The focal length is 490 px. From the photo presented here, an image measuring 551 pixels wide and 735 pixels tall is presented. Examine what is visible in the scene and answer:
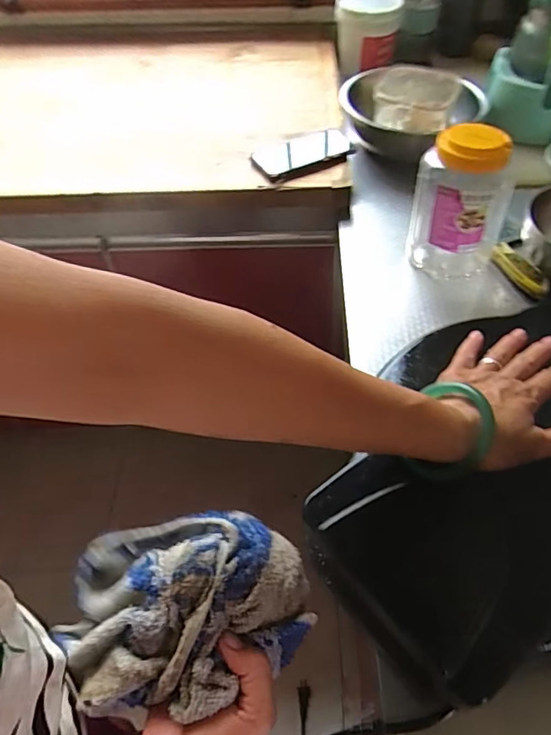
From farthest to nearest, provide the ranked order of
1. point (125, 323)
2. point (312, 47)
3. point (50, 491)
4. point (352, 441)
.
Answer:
1. point (50, 491)
2. point (312, 47)
3. point (352, 441)
4. point (125, 323)

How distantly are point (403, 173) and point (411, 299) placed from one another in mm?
265

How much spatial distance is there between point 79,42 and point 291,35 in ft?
1.506

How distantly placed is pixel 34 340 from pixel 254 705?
0.815ft

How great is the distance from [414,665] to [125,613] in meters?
0.228

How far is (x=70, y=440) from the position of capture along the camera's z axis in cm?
145.0

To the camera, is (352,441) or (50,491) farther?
(50,491)

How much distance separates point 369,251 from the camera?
0.784m

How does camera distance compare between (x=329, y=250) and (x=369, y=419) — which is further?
(x=329, y=250)

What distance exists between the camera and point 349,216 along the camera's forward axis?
840 mm

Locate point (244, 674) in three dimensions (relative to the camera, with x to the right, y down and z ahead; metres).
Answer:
(-0.018, 0.195, 0.300)

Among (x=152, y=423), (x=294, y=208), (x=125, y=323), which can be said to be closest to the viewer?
(x=125, y=323)

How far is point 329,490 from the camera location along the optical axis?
0.373 m

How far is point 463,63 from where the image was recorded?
105.2 centimetres

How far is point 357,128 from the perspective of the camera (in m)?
0.870

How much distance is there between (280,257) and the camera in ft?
3.123

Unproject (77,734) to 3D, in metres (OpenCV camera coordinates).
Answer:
(-0.137, 0.258, 0.341)

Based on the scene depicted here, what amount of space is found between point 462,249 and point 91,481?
1137mm

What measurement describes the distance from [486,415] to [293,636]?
0.206m

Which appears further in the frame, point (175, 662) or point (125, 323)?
point (175, 662)

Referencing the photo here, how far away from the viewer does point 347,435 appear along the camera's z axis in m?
0.323

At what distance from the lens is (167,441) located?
54.49 inches

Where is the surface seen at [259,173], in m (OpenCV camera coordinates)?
(-0.019, -0.296, 0.799)
